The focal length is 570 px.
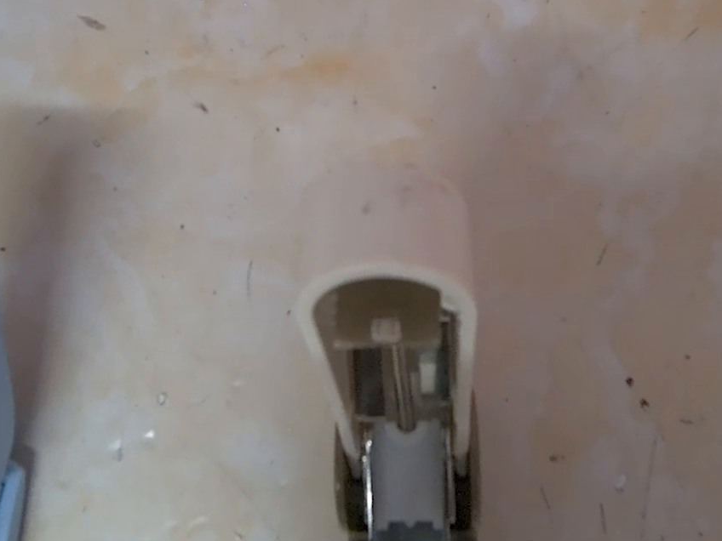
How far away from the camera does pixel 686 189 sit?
12.5 cm

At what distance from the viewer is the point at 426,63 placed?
5.24 inches

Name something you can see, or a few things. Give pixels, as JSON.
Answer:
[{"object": "grey-beige stapler", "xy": [392, 321]}]

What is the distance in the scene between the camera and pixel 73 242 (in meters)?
0.142

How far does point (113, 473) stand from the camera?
13.9cm

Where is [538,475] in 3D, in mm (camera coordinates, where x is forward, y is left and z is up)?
(127, -40, -43)

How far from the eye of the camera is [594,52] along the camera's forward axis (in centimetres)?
12.8

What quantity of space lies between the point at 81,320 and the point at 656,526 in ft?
0.455

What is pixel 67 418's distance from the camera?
141 mm

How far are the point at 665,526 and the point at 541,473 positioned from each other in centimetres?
2.9

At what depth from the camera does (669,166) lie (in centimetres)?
12.6

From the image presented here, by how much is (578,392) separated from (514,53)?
2.94 inches

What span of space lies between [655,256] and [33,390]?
0.484 ft

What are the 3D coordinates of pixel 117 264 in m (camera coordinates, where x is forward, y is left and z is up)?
(0.140, 0.057, 0.002)

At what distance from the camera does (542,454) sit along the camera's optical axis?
127 mm
